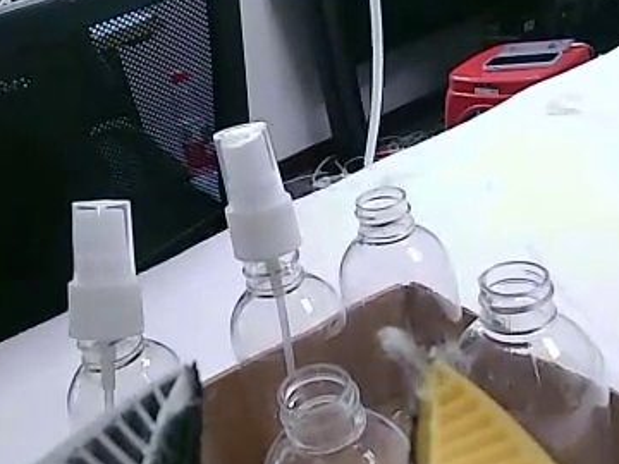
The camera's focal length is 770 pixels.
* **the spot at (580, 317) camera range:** 39 cm
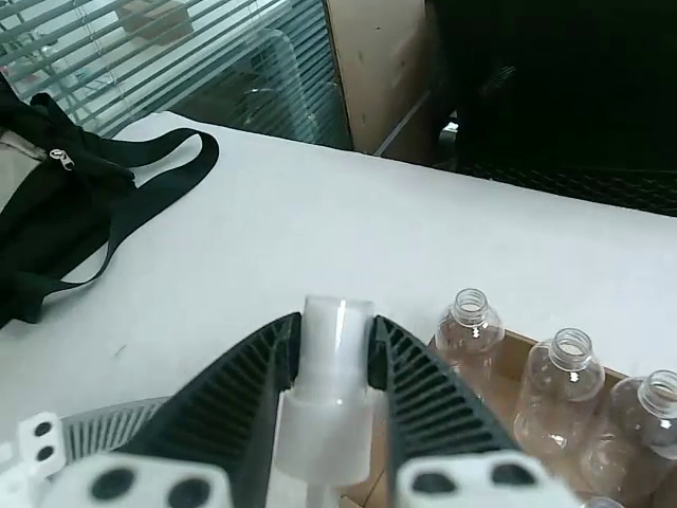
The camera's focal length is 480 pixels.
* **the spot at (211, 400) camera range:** 9 cm
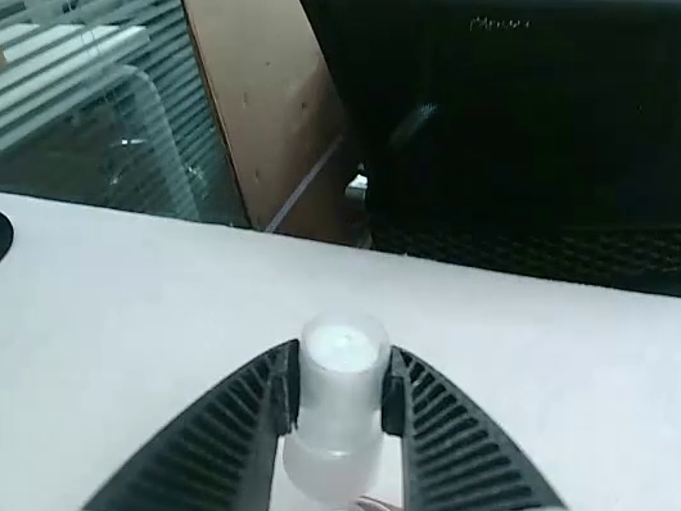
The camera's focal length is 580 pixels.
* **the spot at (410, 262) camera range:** 45 cm
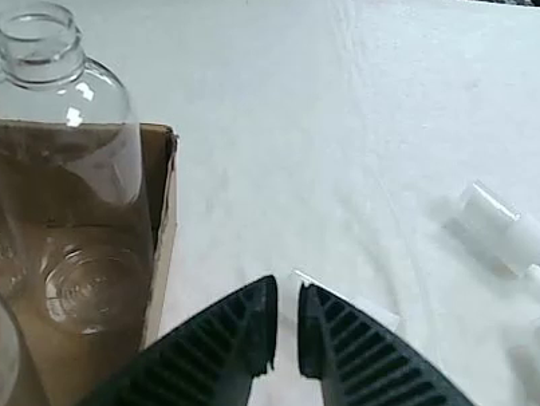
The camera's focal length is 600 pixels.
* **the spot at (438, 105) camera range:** 32 cm
